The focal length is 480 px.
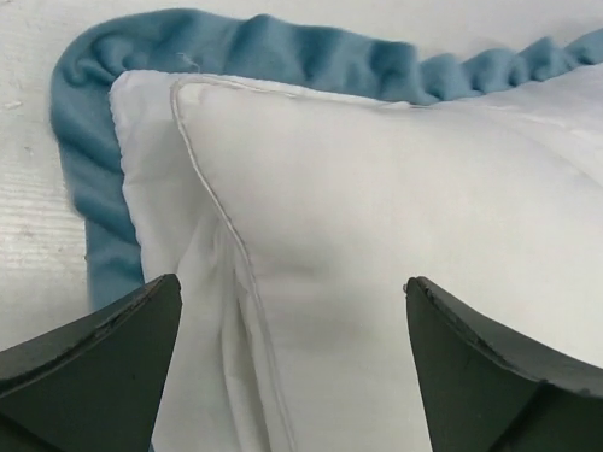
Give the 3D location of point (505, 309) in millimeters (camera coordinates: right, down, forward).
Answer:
(91, 37, 208)

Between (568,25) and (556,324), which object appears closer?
(556,324)

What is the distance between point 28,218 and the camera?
26.2 cm

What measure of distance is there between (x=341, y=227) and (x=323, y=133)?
0.046 meters

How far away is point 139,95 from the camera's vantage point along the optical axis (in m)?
0.276

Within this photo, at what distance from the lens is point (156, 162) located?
265 mm

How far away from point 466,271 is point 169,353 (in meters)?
0.133

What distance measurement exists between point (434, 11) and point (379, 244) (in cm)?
34.7

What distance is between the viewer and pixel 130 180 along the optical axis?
273 mm

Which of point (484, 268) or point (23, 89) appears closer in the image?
point (484, 268)

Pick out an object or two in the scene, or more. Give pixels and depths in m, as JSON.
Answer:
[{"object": "frill", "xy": [290, 51], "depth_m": 0.348}]

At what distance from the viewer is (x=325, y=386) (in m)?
0.193

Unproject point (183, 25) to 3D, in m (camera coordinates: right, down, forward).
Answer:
(-0.076, -0.130, 0.308)

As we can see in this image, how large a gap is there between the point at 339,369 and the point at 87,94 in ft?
0.704

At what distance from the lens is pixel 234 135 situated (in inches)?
8.00

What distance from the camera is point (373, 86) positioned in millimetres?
377

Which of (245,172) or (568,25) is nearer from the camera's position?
(245,172)

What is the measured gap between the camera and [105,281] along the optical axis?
27.5 centimetres
